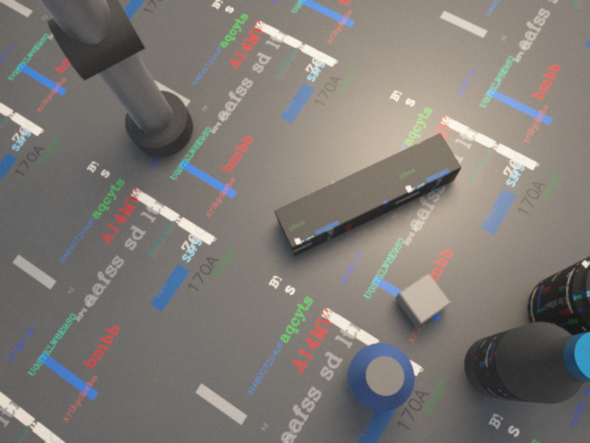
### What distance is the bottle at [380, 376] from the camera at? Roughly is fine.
17 inches

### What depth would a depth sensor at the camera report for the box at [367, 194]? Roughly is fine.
22 inches

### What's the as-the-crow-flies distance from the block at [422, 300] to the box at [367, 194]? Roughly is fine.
5 inches

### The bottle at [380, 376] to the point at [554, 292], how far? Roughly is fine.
7 inches

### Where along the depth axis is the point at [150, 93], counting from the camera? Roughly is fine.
21 inches

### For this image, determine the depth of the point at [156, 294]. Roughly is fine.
23 inches

